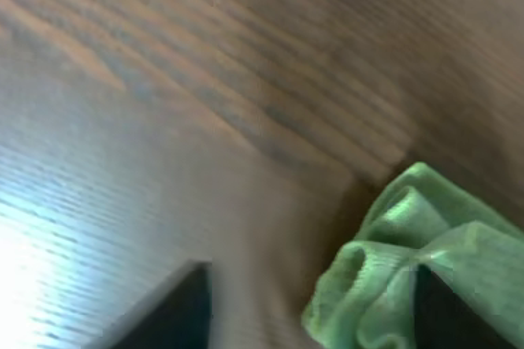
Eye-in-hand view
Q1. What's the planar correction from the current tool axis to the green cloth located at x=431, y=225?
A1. 76 millimetres right / 95 millimetres down

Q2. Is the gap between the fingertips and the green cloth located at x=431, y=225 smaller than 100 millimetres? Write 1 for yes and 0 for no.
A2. 0

